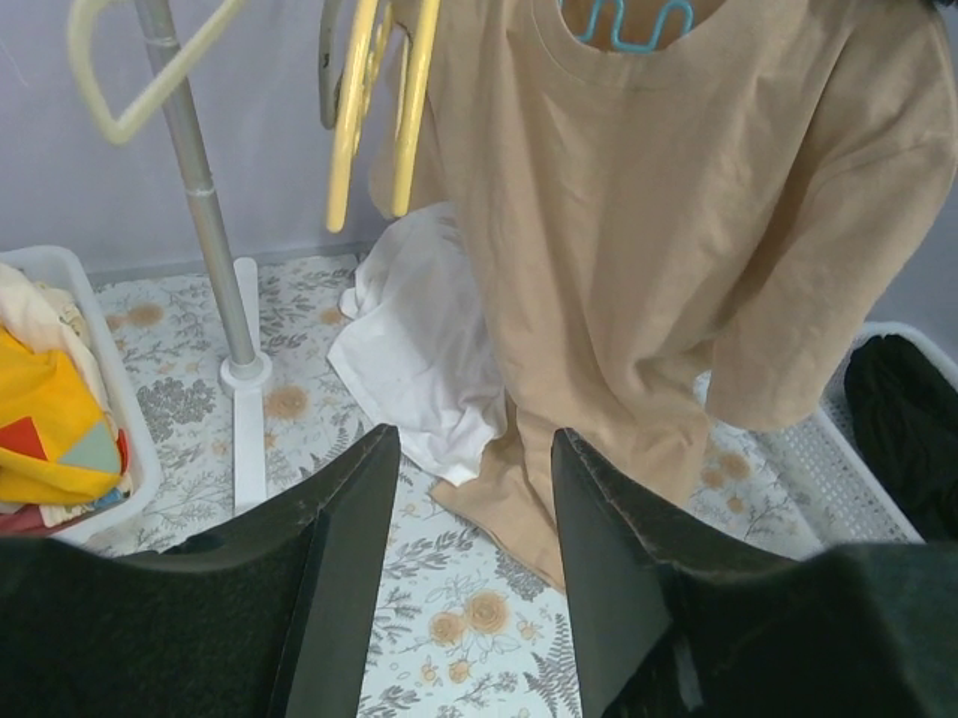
Question: The distance from the gripper fingertips to the sleeve at (x=883, y=135) is what?
A: 21.8 inches B: 12.3 inches
Answer: B

